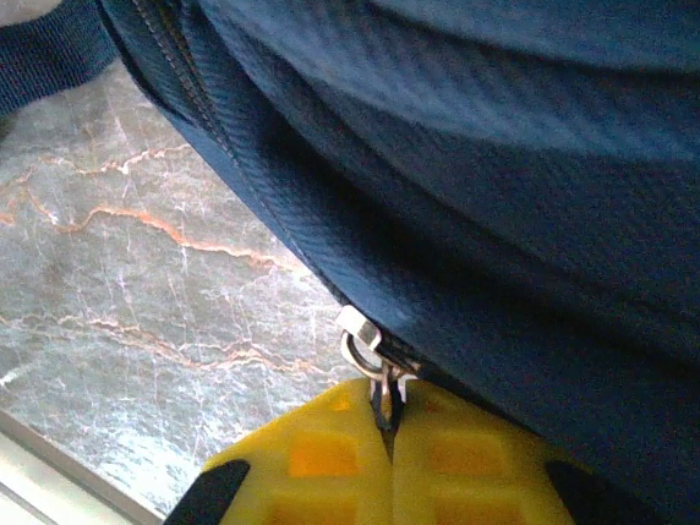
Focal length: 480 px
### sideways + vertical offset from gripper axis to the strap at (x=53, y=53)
The sideways and vertical offset from the gripper's axis to the strap at (x=53, y=53) is 10.2 centimeters to the left and 5.7 centimeters up.

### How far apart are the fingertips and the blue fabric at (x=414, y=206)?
3.9 centimeters from the fingertips.

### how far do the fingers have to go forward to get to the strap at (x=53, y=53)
8.0 centimeters in the pointing direction.

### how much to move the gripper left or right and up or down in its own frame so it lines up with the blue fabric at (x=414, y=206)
The gripper should go 0.3 centimeters to the right and 3.7 centimeters up.

